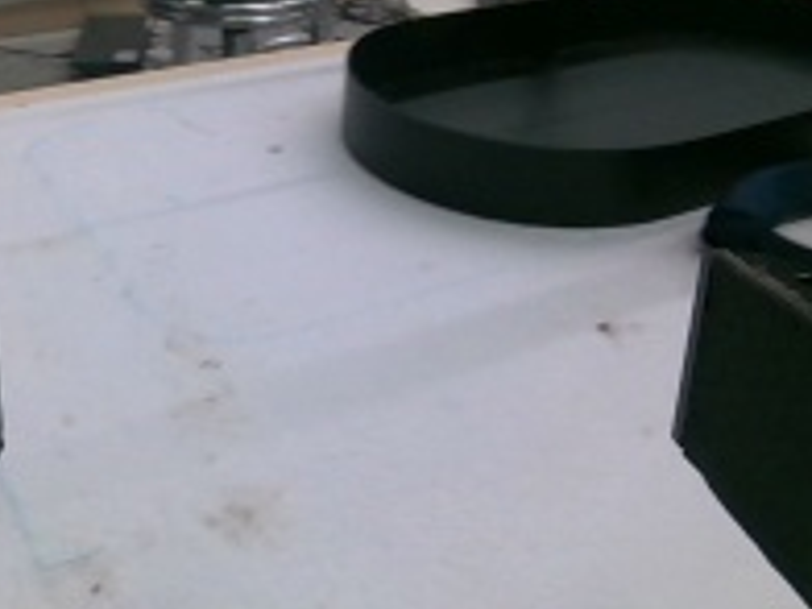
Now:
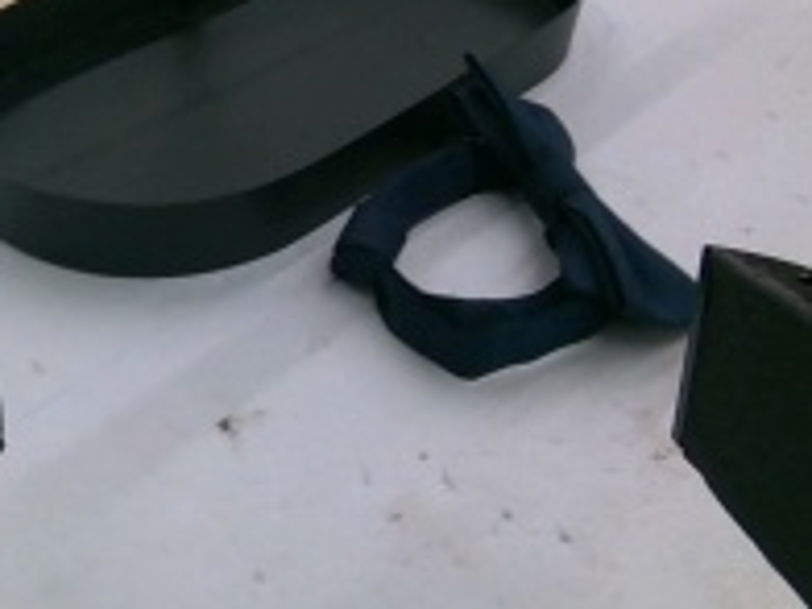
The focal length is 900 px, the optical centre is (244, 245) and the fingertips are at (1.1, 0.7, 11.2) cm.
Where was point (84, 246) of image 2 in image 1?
[465, 190]
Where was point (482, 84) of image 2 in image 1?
out of view
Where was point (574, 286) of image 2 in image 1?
out of view
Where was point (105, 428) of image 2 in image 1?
[494, 312]
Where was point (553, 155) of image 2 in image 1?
out of view
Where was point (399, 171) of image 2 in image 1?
[771, 170]
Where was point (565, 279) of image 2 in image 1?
out of view
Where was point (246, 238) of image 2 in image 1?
[611, 207]
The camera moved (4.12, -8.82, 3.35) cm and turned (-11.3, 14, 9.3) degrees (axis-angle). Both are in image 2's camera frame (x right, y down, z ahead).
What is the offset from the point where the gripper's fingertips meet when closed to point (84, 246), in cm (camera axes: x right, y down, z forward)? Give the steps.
Match in image 1: (465, 190)
Lens distortion: small
With the camera's turn undone = (465, 190) rotated by (11.3, -14, -9.3) degrees = (218, -7)
Disparity in y = -7 - 246 = -253 px
Pixels from centre = -7 - 245 = -252 px
Depth = (focal length * move down - pixels from centre * move ahead) / disparity = (900 * (-8.82) - (-252) * 3.35) / (-253) = (-7938 - (-844.2)) / (-253) = -7093.8 / (-253) = 28.0 cm
Right of the camera = (x - centre x) * depth / focal length = (84 - 244) * 28.0 / 900 = -5.0 cm
Down from the camera = (y - centre y) * depth / focal length = (246 - 245) * 28.0 / 900 = 0.0 cm
From the fingertips = (right, down, depth) - fingertips = (-5.0, 0.0, 28.0) - (1.1, 0.7, 11.2) = (-6.1, -0.7, 16.8) cm
Would the fingertips close on that exact spot? no
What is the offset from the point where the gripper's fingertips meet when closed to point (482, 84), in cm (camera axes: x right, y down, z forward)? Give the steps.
Match in image 1: out of view, so can't triangulate
Depth by eye ~ 30.5 cm
Right of the camera = (x - centre x) * depth / focal length = (482 - 244) * 30.5 / 900 = 8.1 cm
Down from the camera = (y - centre y) * depth / focal length = (84 - 245) * 30.5 / 900 = -5.5 cm
From the fingertips = (right, down, depth) - fingertips = (8.1, -5.5, 30.5) - (1.1, 0.7, 11.2) = (7.0, -6.2, 19.3) cm
Would the fingertips close on that exact spot? no
